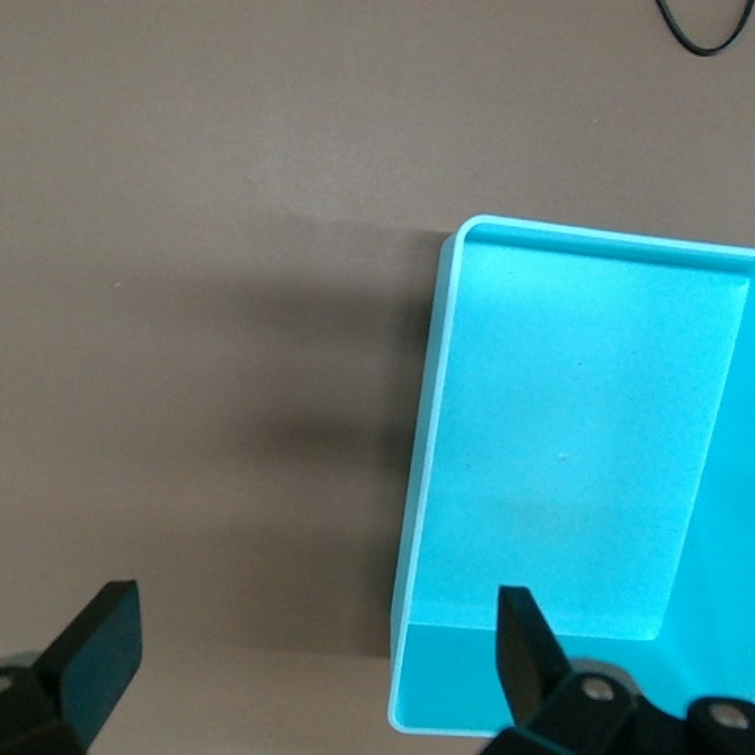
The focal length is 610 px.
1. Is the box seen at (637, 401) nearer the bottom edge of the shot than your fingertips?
No
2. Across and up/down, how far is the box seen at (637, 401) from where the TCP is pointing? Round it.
Right: 21 cm and up: 1 cm
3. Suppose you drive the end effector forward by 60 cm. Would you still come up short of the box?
No
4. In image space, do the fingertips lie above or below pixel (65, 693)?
Above
